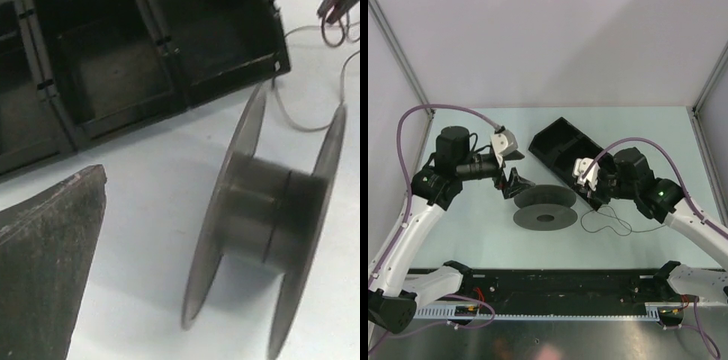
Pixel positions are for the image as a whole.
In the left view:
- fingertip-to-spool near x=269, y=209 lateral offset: 2.4 centimeters to the right
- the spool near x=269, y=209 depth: 31.9 centimeters
